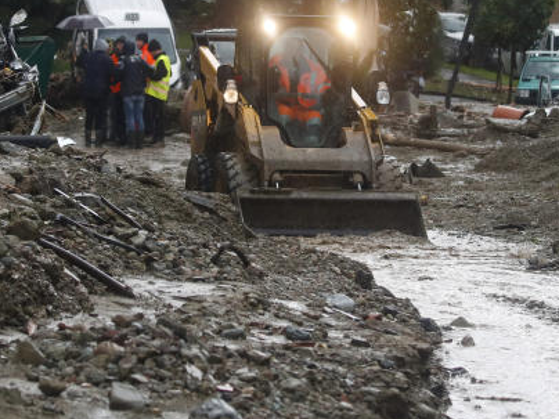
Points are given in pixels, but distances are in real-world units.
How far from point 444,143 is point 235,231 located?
14.0m

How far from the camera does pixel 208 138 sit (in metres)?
18.3

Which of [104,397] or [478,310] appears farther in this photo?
[478,310]

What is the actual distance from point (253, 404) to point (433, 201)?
13.0 m

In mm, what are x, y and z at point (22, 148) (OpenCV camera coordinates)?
(-2604, -618, 17238)

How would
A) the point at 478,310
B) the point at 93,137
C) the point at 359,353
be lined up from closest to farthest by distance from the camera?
the point at 359,353 < the point at 478,310 < the point at 93,137

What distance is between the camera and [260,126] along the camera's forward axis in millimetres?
16957

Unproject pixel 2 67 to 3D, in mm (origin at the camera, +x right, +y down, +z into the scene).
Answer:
(-3435, -1765, 21018)

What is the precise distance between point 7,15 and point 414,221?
66.8ft

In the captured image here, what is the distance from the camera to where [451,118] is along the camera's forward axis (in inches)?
1316

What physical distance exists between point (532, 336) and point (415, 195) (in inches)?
202

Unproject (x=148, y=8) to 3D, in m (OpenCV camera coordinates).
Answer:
(-2.48, -3.81, 32.17)

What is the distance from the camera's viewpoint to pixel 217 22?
1639 inches

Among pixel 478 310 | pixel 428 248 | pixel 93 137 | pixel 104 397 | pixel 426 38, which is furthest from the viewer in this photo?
pixel 426 38

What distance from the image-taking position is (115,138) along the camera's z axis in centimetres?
2673

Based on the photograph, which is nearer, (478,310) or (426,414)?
(426,414)

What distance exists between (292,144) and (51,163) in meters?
2.77

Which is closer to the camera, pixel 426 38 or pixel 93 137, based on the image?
pixel 93 137

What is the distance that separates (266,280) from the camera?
11602 mm

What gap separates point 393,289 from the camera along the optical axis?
43.3 ft

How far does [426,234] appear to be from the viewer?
54.6 ft

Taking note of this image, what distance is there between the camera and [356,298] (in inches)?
456

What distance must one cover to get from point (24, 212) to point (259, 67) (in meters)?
6.65
